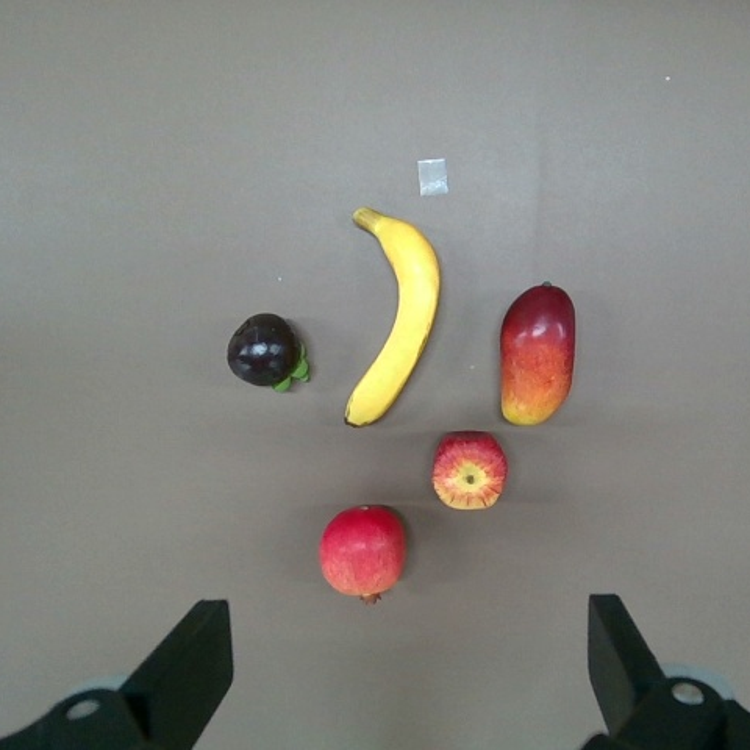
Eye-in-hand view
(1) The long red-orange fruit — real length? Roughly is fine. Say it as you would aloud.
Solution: One hundred fifteen millimetres.
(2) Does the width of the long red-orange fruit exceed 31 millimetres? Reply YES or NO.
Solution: YES.
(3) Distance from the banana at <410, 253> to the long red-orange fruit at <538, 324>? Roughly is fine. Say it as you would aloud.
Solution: One hundred twenty-two millimetres.
